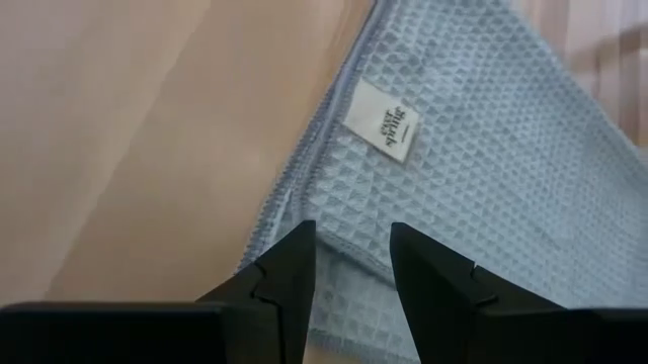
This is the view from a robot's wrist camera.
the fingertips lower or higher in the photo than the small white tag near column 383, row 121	Lower.
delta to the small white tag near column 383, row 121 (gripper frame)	Right by 0.5 in, up by 1.3 in, forward by 1.6 in.
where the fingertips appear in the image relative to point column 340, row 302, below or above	Above.
